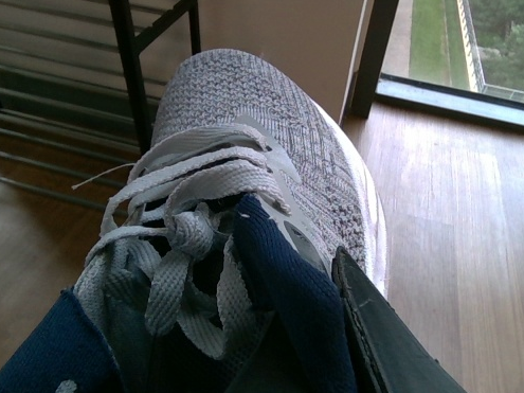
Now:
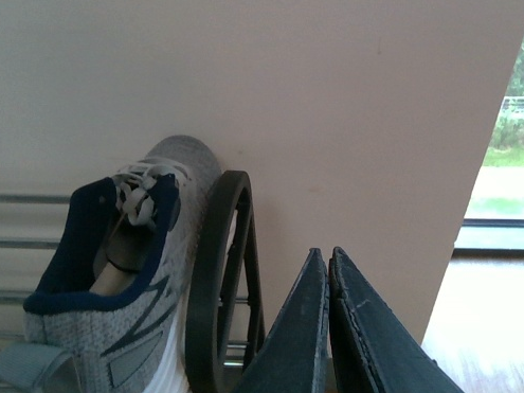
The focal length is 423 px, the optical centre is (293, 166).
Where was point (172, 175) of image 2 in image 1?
moved
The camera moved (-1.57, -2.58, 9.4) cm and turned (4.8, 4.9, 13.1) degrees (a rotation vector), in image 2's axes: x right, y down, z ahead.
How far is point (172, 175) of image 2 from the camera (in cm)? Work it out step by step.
Same point in image 1: it moved, so can't triangulate
Depth ≈ 28.8 cm
